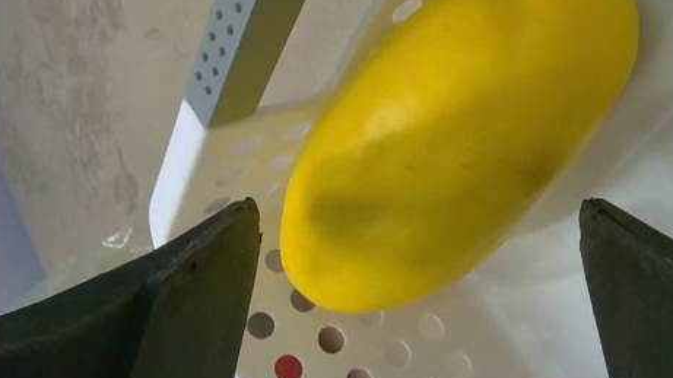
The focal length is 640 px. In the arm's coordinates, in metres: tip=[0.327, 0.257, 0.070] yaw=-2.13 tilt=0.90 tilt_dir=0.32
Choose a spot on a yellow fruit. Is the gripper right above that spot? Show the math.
Yellow fruit: at (469, 108)
Spot straight below the gripper: (419, 228)
Offset right in the image ≈ 0.015 m
Offset up in the image ≈ 0.031 m
Image right, in the arm's axes = (cos(yaw), sin(yaw)) = (cos(-2.13), sin(-2.13)) = (-0.531, -0.848)
Image up, in the arm's axes = (-sin(yaw), cos(yaw)) = (0.848, -0.531)
Move = offset right × image right + offset up × image up = 0.015 × (-0.531, -0.848) + 0.031 × (0.848, -0.531) = (0.018, -0.029) m
New position = tip + move = (0.327, 0.257) + (0.018, -0.029) = (0.345, 0.228) m
Distance to move = √(0.018² + (-0.029)²) = 0.034 m
Lined up (within 0.02 m)? 0.034 ≥ 0.02, so no
